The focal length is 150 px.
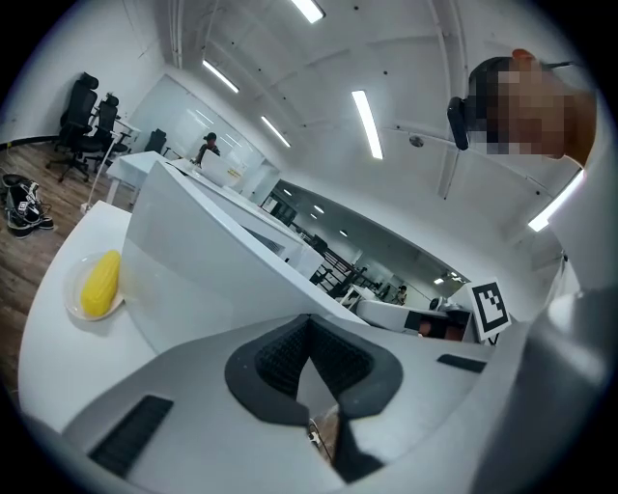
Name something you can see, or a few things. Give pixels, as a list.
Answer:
- door (213, 261)
- yellow corn cob (99, 285)

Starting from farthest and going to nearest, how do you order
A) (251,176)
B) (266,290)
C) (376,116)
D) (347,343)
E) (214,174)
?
(251,176)
(376,116)
(214,174)
(266,290)
(347,343)

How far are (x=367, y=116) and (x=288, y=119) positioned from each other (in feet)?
11.661

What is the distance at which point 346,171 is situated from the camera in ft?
12.728

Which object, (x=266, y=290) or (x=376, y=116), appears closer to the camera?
(x=266, y=290)

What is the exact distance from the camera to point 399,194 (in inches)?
116.62

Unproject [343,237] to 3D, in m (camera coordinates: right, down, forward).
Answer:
(1.235, -0.220, 4.997)

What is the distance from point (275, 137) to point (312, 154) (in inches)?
60.94

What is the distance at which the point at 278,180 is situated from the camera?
17.688ft

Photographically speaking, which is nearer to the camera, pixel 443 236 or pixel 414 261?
pixel 443 236

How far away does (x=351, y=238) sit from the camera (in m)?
4.916

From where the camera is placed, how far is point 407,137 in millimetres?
2095

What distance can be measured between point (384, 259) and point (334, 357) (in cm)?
521.1

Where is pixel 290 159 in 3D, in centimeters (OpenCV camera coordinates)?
(-71.7, -342.4, 538.9)

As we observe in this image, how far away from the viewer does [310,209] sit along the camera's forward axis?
18.312 feet

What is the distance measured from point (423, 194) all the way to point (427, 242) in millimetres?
1096

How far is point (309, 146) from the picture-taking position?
4758 mm

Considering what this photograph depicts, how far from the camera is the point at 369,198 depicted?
3.366 meters
